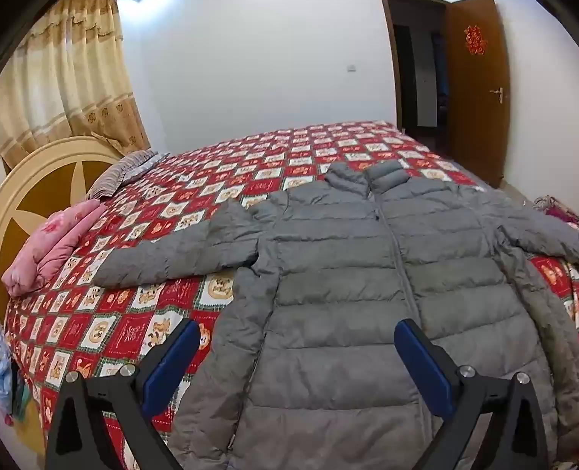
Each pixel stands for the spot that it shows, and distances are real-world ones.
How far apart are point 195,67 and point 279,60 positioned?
806 mm

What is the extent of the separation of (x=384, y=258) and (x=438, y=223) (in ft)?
0.44

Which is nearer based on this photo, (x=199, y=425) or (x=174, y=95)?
(x=199, y=425)

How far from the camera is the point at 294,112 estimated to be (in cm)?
198.5

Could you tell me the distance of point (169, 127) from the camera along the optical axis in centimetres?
203.2

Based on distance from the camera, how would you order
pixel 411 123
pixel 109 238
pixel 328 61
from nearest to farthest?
1. pixel 109 238
2. pixel 328 61
3. pixel 411 123

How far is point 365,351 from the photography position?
0.657ft

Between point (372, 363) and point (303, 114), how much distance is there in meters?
2.21

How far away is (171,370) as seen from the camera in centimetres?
7.3

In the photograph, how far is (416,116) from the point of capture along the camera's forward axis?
310.7cm

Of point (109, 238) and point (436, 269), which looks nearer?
point (436, 269)

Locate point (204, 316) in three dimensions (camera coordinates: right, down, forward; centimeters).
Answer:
(-11.8, 11.0, 29.2)

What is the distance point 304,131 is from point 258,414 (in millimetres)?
1314

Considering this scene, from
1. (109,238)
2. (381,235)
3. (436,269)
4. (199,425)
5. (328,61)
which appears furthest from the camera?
(328,61)

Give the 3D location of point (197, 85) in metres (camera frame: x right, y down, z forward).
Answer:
(-0.895, -1.471, 1.799)

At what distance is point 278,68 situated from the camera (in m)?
1.74

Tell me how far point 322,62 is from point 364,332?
226.3 cm

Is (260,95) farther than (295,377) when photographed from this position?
Yes

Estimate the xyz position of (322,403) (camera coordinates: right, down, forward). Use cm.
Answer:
(2.9, 15.2, 16.9)

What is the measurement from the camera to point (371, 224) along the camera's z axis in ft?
1.21

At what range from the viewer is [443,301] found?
21.6 cm

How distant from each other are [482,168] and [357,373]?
2516 millimetres

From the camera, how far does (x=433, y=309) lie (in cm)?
21.4
